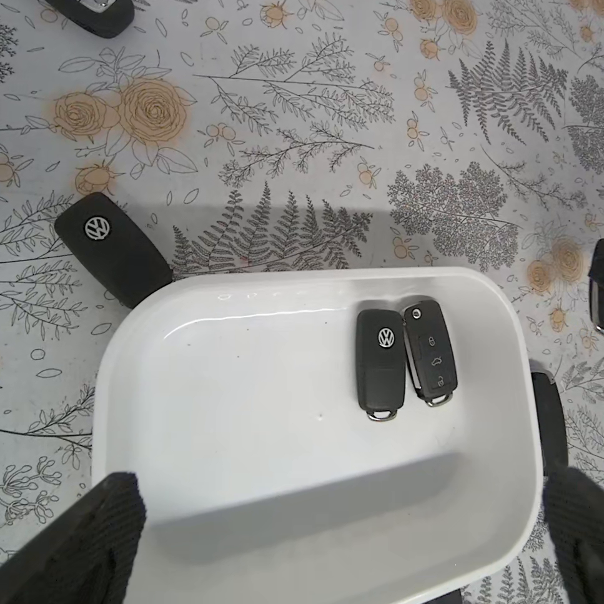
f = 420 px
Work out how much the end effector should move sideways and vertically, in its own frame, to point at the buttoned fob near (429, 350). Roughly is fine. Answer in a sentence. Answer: The gripper should go 7 centimeters right and 11 centimeters down.
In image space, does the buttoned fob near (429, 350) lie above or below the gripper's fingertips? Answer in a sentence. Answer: The buttoned fob near (429, 350) appears above the gripper's fingertips in the image.
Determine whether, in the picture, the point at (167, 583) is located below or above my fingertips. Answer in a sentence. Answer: The point at (167, 583) appears below the fingertips in the picture.
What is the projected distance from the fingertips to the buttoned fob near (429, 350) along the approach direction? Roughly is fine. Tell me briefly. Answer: About 17 centimeters.
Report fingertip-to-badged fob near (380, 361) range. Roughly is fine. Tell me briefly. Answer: About 19 centimeters.
